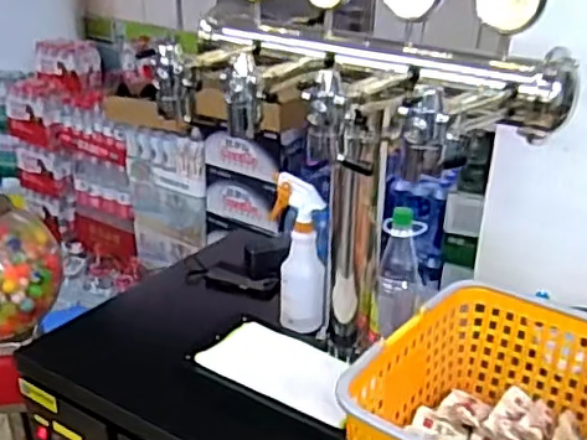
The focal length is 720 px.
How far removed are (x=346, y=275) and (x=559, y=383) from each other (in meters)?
0.374

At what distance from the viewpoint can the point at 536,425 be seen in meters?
0.956

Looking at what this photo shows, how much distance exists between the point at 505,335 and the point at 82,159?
2.146m

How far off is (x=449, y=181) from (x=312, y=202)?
2.791 feet

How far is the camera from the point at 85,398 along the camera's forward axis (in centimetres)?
115.6

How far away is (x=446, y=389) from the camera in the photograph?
3.474 feet

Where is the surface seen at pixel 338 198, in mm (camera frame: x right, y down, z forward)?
(71, -32, 1146)

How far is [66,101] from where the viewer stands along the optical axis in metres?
2.761

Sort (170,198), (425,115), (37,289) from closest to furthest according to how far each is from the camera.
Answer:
(425,115)
(37,289)
(170,198)

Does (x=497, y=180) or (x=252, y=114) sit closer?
(x=252, y=114)

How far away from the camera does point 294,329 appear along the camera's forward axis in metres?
1.267

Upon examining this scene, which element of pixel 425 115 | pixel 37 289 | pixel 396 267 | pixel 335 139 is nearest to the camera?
pixel 425 115

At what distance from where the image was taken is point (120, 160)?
271.6cm

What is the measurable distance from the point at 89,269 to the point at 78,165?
410 millimetres

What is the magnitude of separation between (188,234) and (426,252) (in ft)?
3.151

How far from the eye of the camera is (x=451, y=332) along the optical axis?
1.049 meters

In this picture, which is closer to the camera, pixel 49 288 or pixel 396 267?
pixel 396 267

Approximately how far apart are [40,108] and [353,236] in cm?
198.3

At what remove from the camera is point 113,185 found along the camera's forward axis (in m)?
2.797

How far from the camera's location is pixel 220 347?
1.183 meters

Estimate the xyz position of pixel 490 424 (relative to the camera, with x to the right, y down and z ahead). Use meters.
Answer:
(0.267, 0.277, 0.945)

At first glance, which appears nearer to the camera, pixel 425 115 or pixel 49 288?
pixel 425 115

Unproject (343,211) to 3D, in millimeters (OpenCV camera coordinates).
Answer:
(80, -12, 1155)
